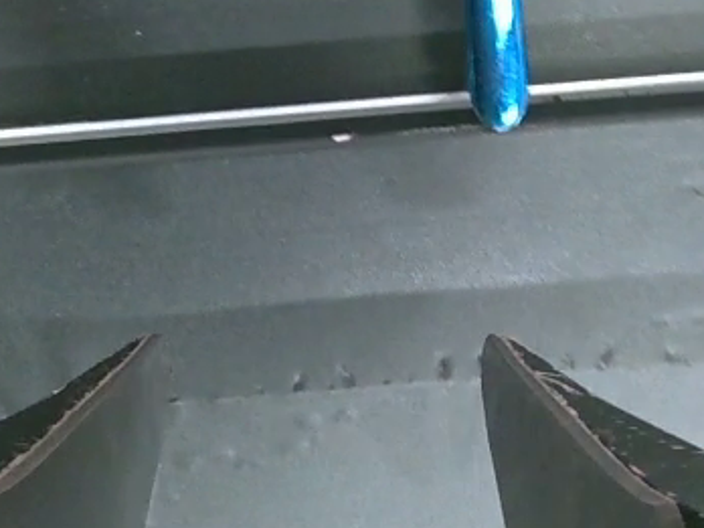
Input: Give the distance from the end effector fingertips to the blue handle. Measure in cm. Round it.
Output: 7 centimeters
